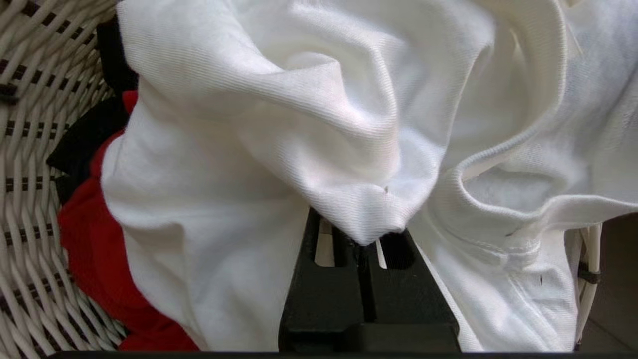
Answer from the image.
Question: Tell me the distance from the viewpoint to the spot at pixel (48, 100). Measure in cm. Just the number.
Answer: 22

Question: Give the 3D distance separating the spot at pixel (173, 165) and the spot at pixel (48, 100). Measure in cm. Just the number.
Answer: 17

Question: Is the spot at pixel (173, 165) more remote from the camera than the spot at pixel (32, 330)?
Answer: no

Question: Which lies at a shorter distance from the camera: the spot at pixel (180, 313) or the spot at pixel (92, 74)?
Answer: spot at pixel (180, 313)

